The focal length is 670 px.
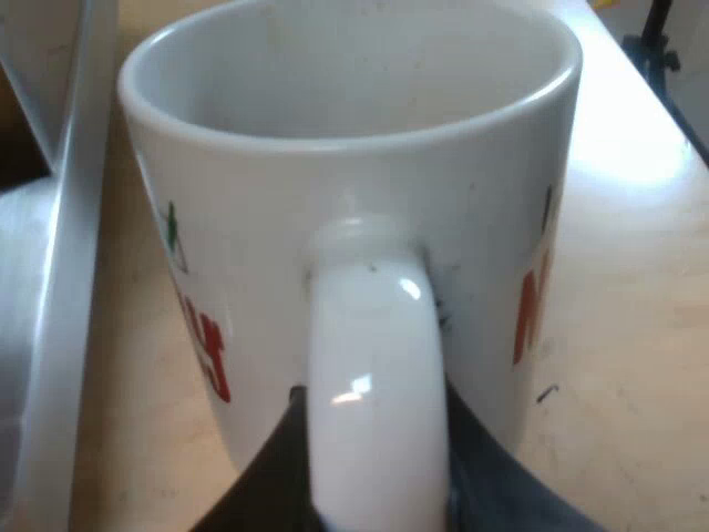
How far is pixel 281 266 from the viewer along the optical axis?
0.112m

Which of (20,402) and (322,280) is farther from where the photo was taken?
(20,402)

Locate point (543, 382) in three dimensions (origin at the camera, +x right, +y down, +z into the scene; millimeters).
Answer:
(62, 37, 237)

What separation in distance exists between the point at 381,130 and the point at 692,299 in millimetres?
156

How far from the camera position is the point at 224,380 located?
0.473 ft

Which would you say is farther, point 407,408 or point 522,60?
point 522,60

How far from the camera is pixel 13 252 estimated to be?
203 mm

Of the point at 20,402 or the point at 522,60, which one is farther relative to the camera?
the point at 20,402

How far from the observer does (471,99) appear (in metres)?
0.164

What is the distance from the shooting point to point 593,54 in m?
0.367

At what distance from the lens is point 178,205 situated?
0.116 metres

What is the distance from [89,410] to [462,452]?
178mm

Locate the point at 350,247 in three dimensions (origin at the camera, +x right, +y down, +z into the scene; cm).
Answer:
(-0.2, -0.5, 10.3)

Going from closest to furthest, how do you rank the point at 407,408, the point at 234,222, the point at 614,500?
1. the point at 407,408
2. the point at 234,222
3. the point at 614,500

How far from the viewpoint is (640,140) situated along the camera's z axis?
12.64 inches

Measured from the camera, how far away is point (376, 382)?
0.085 meters

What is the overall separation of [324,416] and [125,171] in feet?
0.825

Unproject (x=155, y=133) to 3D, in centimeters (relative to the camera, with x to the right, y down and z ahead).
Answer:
(-3.4, -2.4, 11.1)

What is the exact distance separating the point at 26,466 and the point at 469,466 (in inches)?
5.11

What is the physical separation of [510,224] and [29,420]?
0.131 meters

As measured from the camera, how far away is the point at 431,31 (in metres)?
0.160

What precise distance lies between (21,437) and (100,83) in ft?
0.547

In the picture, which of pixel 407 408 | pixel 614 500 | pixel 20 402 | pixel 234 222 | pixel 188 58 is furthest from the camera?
pixel 614 500
